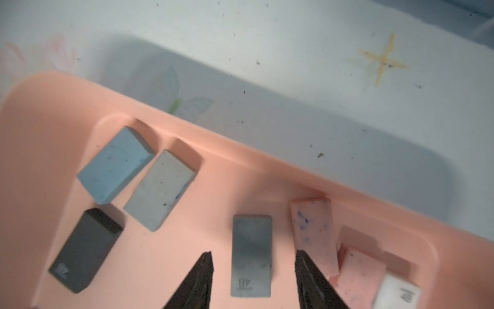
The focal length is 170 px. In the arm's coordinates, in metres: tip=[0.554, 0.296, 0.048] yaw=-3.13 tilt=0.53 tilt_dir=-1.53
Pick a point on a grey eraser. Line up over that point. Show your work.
Grey eraser: pixel (251, 241)
Going straight down, the gripper lands at: (250, 246)
Error right in the picture ≈ 0.001 m
Error up in the picture ≈ 0.003 m
Picture right, in the arm's axes = (cos(yaw), sin(yaw)) = (cos(-3.13), sin(-3.13)) = (-1.000, -0.012)
Picture up, in the arm's axes = (-sin(yaw), cos(yaw)) = (0.012, -1.000)
Move = error right × picture right + error up × picture up = 0.001 × (-1.000, -0.012) + 0.003 × (0.012, -1.000) = (-0.001, -0.003) m
Target = tip + move = (0.554, 0.296) + (-0.001, -0.003) = (0.553, 0.293) m
Length of the move = √((-0.001)² + (-0.003)²) = 0.003 m
Lined up before the move (within 0.02 m)? 0.003 < 0.02, so yes
